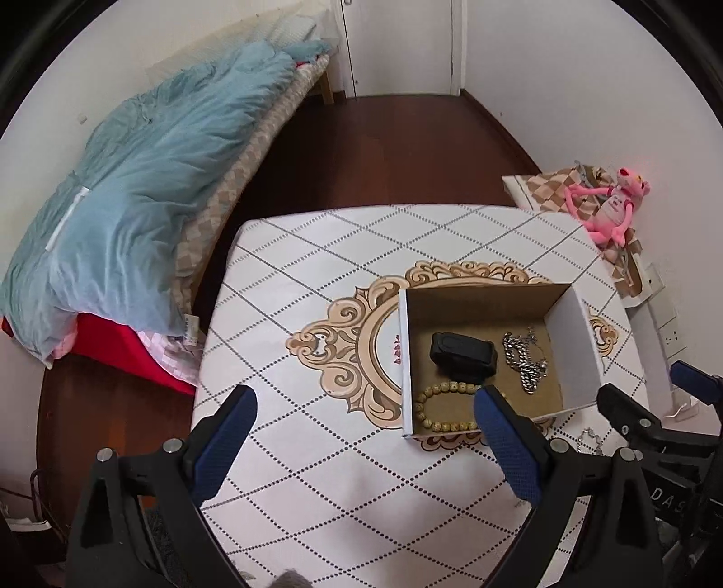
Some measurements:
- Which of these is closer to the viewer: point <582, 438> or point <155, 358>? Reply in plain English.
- From the camera's viewpoint, the closer of point <582, 438> and point <155, 358> is point <582, 438>.
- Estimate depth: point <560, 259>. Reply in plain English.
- Point <560, 259> appears at a camera distance of 0.315 m.
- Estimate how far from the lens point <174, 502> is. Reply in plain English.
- Relative to the camera, point <174, 502> sits at a depth of 0.042 m.
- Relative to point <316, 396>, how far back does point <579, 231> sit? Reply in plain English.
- The front-to-back separation from point <316, 396> back to point <579, 231> is 0.073 m.
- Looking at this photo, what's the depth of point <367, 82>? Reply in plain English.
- The distance between the lens and point <367, 82> is 1.657 m.
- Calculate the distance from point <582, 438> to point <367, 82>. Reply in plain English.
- The distance separating point <582, 438> and point <367, 82> is roughly 2.415 m.
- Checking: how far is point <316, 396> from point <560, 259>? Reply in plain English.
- distance from point <316, 396> to point <560, 259> is roughly 0.362 m
